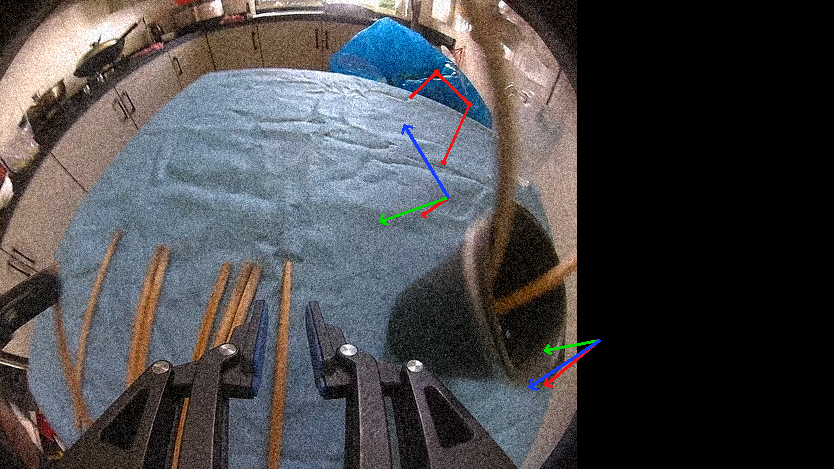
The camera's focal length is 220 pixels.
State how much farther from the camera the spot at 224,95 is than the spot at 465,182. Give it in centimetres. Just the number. 10.5
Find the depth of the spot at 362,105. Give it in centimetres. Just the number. 24.7
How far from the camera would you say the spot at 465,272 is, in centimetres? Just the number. 6.0
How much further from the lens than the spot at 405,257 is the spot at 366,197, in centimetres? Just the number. 2.5
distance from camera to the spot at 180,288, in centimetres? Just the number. 15.8
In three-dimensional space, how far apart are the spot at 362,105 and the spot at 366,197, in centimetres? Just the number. 17.4
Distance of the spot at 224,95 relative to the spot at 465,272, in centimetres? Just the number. 38.1
